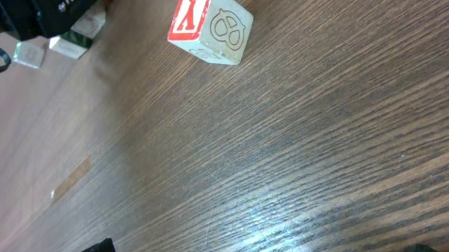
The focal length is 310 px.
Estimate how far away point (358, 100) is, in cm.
12.1
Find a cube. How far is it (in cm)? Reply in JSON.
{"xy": [212, 22], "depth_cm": 15.2}
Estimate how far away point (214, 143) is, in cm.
17.1
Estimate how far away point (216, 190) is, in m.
0.16
